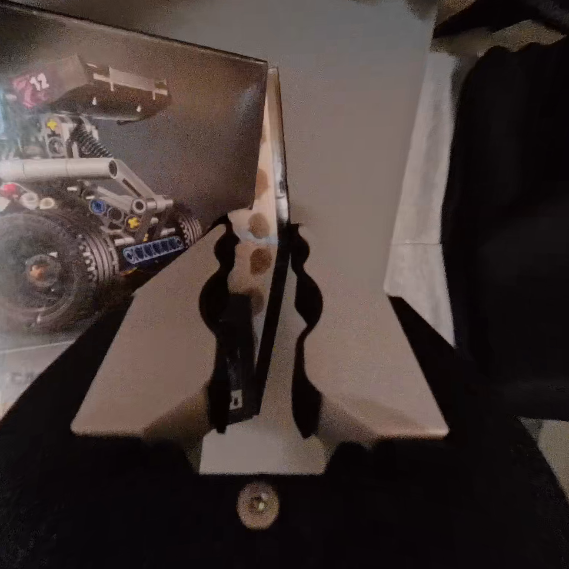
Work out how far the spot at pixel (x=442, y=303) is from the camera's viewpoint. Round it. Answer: The scene depth at the spot at pixel (x=442, y=303) is 0.38 meters.
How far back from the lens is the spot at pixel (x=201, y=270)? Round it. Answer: The spot at pixel (x=201, y=270) sits 0.10 meters from the camera.
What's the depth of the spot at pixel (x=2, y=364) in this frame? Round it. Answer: The scene depth at the spot at pixel (x=2, y=364) is 0.10 meters.
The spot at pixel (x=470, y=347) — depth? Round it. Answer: The spot at pixel (x=470, y=347) is at a depth of 0.37 meters.
